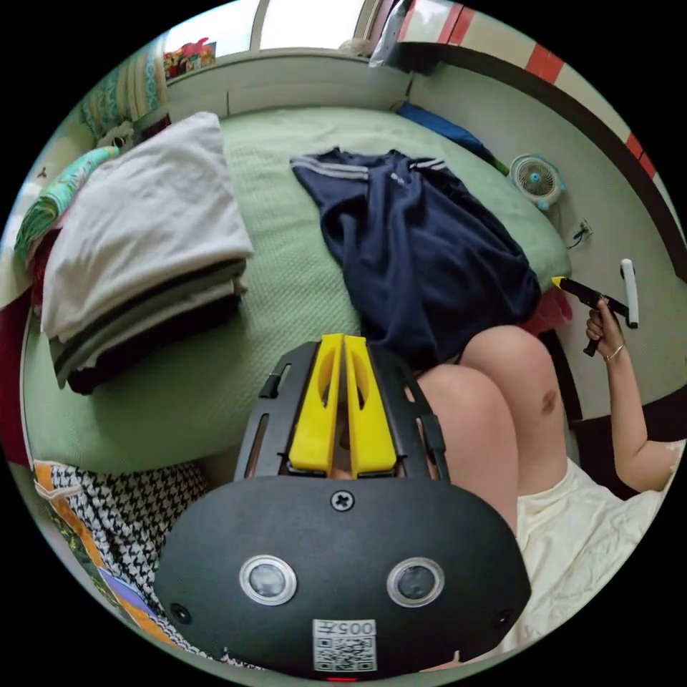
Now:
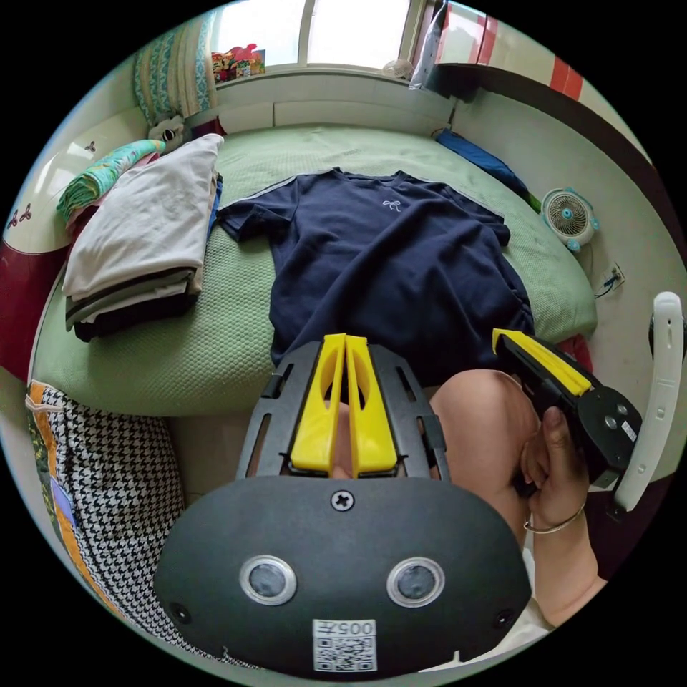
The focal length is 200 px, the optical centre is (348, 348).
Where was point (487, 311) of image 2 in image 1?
[505, 275]
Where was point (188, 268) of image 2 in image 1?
[238, 261]
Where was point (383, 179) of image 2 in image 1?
[380, 157]
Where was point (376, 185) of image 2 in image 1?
[380, 163]
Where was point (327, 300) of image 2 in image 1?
[409, 280]
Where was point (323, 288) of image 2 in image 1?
[389, 268]
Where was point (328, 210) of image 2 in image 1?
[350, 190]
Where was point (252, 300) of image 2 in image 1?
[316, 290]
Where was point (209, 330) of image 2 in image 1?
[274, 332]
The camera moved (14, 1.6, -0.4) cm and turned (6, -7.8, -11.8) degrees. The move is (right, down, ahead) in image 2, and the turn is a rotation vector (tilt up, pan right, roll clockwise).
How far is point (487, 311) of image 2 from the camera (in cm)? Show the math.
Same point in image 1: (505, 275)
Lens distortion: too large to triangulate
Depth ≈ 26.8 cm
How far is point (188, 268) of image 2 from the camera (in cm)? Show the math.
Same point in image 1: (238, 261)
Lens distortion: too large to triangulate
Depth ≈ 19.8 cm
